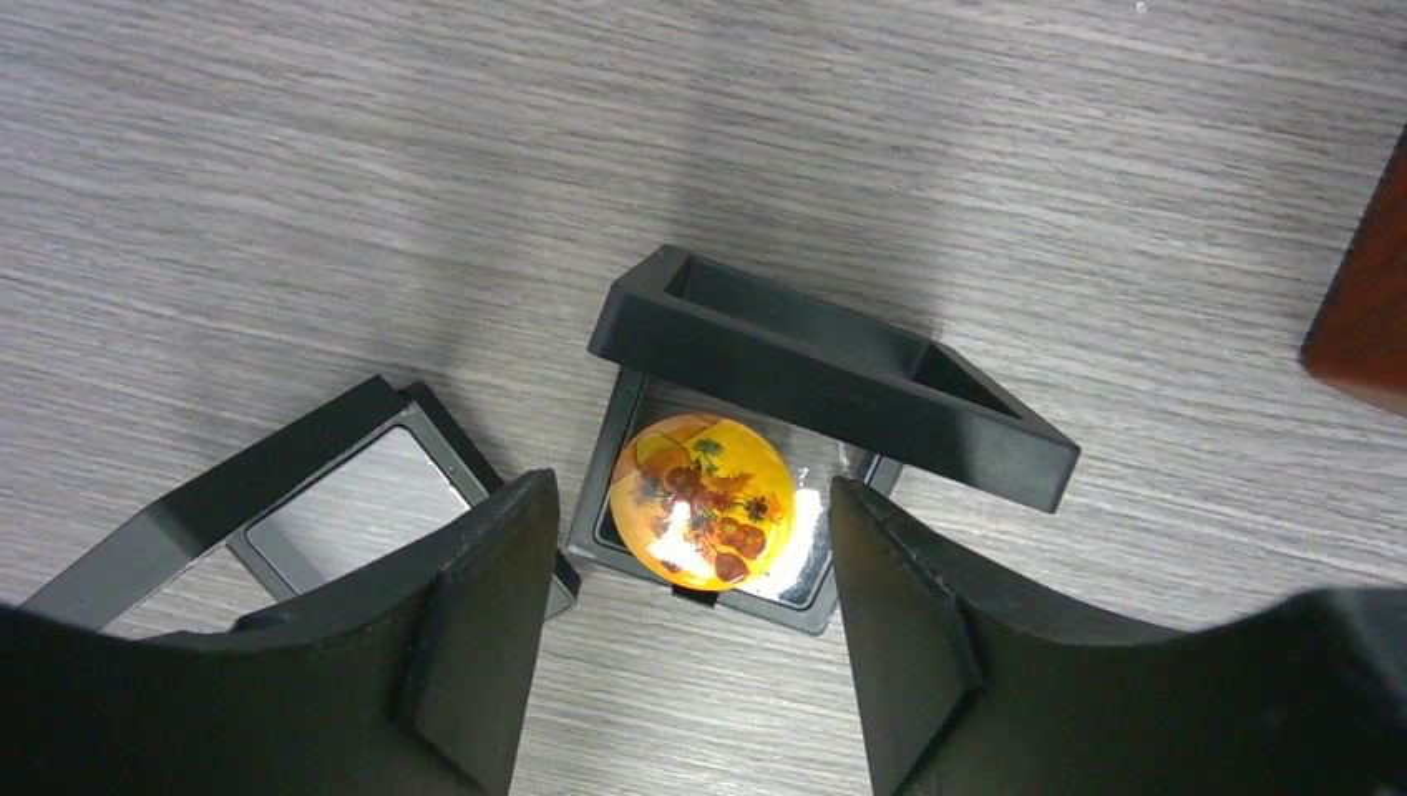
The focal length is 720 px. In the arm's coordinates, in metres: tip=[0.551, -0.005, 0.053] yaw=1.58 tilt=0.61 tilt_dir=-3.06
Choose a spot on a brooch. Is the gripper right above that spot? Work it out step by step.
Brooch: pixel (704, 523)
Where the gripper would land: (690, 471)
Offset right in the picture ≈ 0.003 m
Offset up in the picture ≈ -0.012 m
Picture right, in the arm's axes = (cos(yaw), sin(yaw)) = (cos(1.58), sin(1.58)) = (-0.009, 1.000)
Picture up, in the arm's axes = (-sin(yaw), cos(yaw)) = (-1.000, -0.009)
Move = offset right × picture right + offset up × picture up = 0.003 × (-0.009, 1.000) + (-0.012) × (-1.000, -0.009) = (0.012, 0.003) m
Target = tip + move = (0.551, -0.005) + (0.012, 0.003) = (0.563, -0.002) m
Distance to move = √(0.012² + 0.003²) = 0.012 m
Lined up (within 0.02 m)? 0.012 < 0.02, so yes
